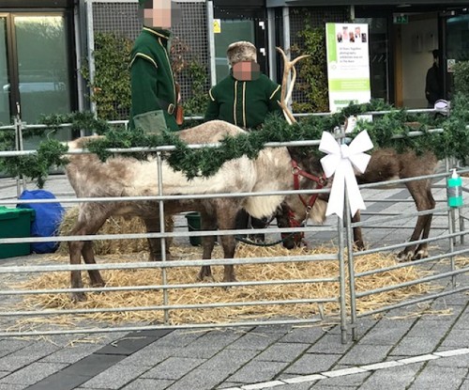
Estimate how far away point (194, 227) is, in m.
10.195
